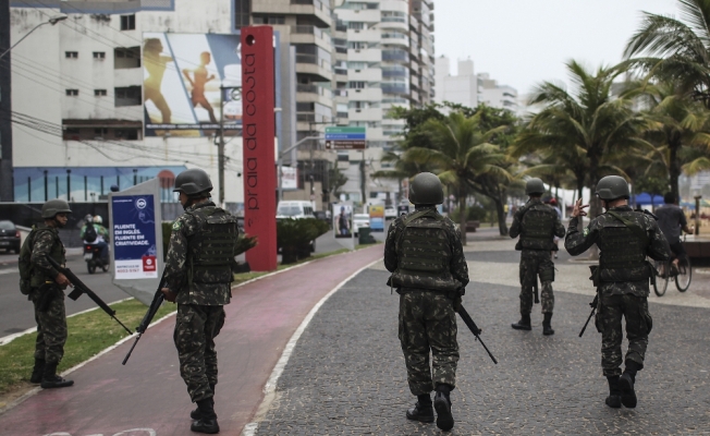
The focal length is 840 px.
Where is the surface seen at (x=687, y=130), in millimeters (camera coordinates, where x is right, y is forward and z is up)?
(10710, 26906, 2822)

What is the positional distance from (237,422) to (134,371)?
104 inches

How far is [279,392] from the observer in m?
7.38

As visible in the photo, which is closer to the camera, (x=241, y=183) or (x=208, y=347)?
(x=208, y=347)

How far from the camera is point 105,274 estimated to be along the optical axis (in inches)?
920

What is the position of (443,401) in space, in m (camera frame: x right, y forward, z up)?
(0.62, 5.82, -1.28)

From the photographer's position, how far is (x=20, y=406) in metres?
7.28

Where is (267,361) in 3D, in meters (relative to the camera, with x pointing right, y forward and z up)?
(-0.97, 9.23, -1.58)

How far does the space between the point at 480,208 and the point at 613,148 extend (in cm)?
4974

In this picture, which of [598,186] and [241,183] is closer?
[598,186]

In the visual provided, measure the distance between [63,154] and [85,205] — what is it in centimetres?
1891

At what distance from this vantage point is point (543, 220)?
10312mm

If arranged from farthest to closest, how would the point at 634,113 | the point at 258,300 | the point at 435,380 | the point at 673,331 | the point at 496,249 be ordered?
the point at 496,249
the point at 634,113
the point at 258,300
the point at 673,331
the point at 435,380

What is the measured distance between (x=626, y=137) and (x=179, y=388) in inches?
789

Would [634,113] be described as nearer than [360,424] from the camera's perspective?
No

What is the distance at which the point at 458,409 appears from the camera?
21.7 feet

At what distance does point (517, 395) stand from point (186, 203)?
10.5ft

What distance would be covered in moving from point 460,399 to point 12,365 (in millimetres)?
5014

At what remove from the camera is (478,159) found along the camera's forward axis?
37750 millimetres

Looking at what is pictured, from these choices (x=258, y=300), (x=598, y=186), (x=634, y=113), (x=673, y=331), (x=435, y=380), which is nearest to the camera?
(x=435, y=380)

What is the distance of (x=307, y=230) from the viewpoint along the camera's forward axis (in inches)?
1120

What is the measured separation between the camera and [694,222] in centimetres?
2927

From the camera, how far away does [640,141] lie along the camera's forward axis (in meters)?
25.2
